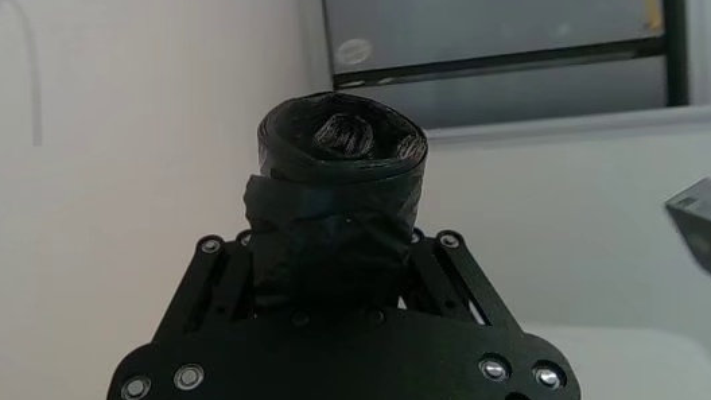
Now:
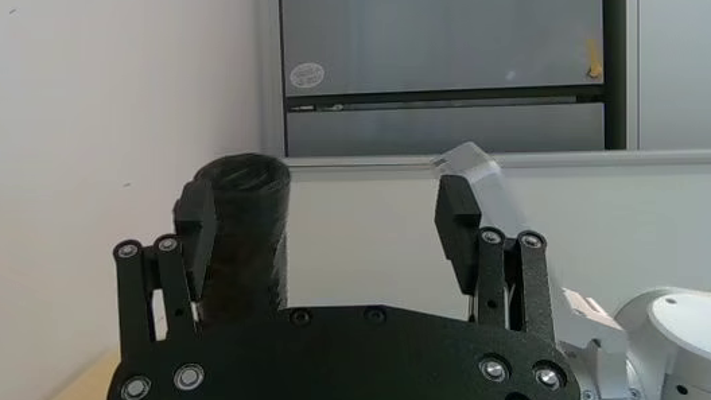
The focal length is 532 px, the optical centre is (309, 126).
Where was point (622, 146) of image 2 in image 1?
[687, 100]
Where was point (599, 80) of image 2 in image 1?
[659, 32]
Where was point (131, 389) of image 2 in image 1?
on the gripper
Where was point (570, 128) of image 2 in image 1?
[629, 85]
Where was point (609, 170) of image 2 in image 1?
[673, 128]
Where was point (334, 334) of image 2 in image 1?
on the gripper
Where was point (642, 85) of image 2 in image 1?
[707, 34]
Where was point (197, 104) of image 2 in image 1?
[251, 93]
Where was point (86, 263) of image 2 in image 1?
[165, 254]
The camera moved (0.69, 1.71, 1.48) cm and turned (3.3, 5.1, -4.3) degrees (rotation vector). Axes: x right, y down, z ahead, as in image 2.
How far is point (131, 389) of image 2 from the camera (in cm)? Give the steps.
Same point in image 1: it moves with the camera, so can't triangulate
Depth by eye ≈ 10.5 cm
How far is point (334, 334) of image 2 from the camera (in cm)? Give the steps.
Same point in image 1: it moves with the camera, so can't triangulate
Depth by eye ≈ 11.6 cm
